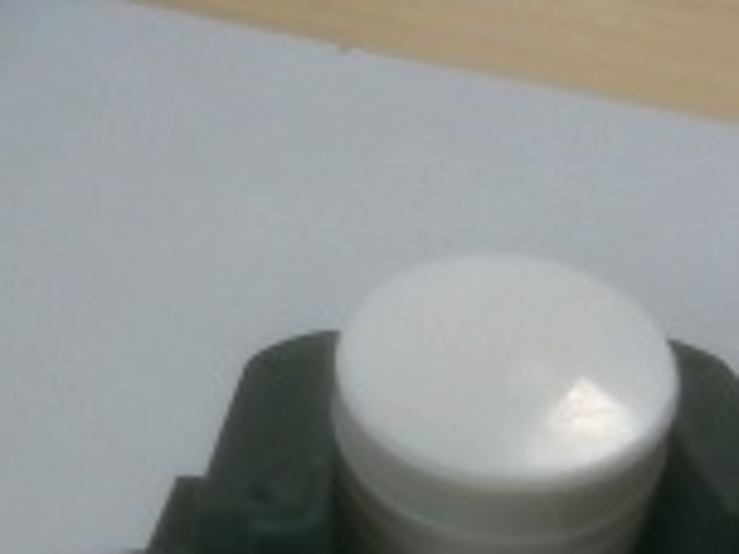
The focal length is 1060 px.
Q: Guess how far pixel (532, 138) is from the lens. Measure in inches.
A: 12.8 in
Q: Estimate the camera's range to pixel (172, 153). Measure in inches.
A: 14.5 in
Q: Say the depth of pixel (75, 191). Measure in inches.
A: 14.5 in
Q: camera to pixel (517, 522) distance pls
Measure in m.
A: 0.076 m
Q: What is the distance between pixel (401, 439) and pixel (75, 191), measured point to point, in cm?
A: 31.2 cm
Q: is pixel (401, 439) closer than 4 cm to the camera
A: nope
